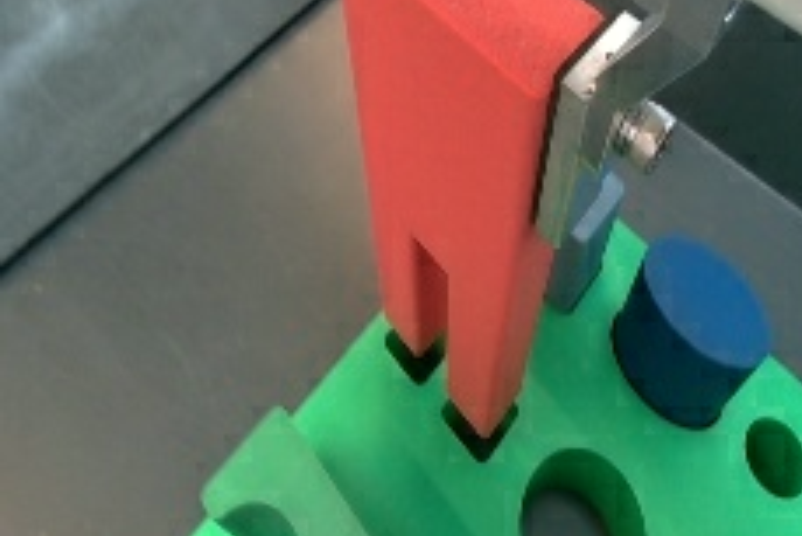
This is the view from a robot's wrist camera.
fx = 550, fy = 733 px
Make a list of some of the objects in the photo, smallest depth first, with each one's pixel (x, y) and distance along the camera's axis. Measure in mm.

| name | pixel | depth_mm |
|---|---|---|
| blue block | [691, 331] | 212 |
| blue block | [590, 229] | 233 |

